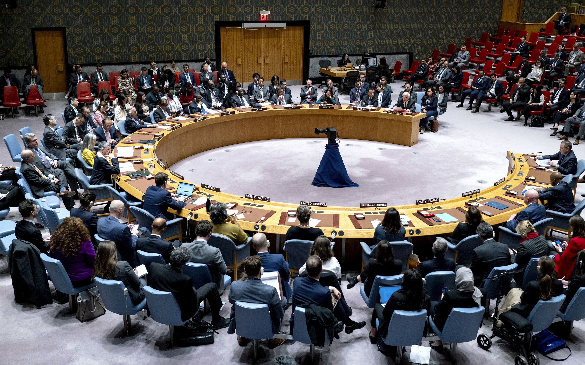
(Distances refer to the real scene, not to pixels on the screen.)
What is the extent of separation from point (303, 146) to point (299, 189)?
3090mm

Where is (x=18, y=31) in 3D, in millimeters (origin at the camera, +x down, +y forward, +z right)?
(-4438, 15320, -8079)

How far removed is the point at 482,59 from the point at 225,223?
16.1 meters

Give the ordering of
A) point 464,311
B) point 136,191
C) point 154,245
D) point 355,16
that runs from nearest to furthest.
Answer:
point 464,311, point 154,245, point 136,191, point 355,16

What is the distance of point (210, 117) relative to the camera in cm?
1145

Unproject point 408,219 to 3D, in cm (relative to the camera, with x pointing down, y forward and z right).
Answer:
(45, 633, 141)

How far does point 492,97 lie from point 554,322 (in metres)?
11.6

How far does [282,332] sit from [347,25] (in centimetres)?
1647

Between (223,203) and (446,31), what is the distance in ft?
57.7

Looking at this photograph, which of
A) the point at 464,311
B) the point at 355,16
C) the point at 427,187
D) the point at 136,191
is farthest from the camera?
the point at 355,16

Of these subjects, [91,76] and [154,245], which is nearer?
[154,245]

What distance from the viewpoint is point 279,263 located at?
16.3 ft

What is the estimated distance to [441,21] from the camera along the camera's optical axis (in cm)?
2058

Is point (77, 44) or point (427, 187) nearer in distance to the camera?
point (427, 187)

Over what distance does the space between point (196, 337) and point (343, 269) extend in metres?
2.12

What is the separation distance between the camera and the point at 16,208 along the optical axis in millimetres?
8180

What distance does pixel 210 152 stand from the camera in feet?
38.1

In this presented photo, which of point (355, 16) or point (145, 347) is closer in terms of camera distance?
point (145, 347)

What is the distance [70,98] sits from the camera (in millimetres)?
12297

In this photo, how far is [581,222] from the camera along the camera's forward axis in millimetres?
5375

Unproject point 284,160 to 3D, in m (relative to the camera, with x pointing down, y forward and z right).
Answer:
(-0.46, 11.03, -0.17)

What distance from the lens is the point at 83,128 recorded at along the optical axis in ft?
33.2

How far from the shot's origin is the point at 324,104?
12.9m
